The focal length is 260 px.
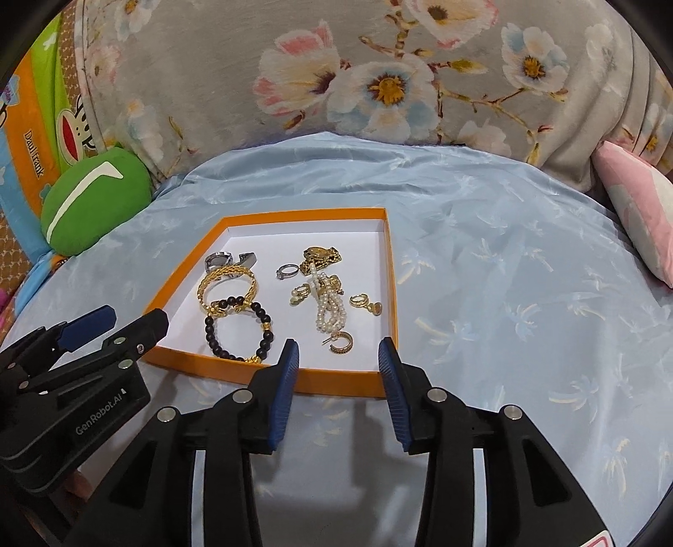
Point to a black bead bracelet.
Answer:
[238, 330]

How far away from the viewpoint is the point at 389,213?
1.098 feet

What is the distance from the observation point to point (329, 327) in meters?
0.196

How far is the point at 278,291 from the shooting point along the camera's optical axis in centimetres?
23.8

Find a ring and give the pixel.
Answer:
(287, 272)

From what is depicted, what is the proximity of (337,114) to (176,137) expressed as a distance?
38.7 cm

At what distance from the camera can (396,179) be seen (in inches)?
14.97

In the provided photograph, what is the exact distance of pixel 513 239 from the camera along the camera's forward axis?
0.278m

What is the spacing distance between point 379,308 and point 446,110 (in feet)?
1.466

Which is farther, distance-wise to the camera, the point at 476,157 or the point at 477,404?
the point at 476,157

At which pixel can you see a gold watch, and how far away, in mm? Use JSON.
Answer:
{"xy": [322, 256], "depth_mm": 248}

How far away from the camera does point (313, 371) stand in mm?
136

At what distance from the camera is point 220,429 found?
0.060m

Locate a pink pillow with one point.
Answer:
(635, 211)

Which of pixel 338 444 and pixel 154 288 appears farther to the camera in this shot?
pixel 154 288

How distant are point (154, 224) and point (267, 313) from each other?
0.382 metres

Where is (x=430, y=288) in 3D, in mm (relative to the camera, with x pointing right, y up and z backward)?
(82, -4, -222)

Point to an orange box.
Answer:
(391, 295)

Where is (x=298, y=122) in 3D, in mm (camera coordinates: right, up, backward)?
(-80, 327, -455)

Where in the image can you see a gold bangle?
(229, 284)

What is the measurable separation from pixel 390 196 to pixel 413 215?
0.063 meters

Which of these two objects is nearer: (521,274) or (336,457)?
(336,457)

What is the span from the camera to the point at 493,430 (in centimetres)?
6.1
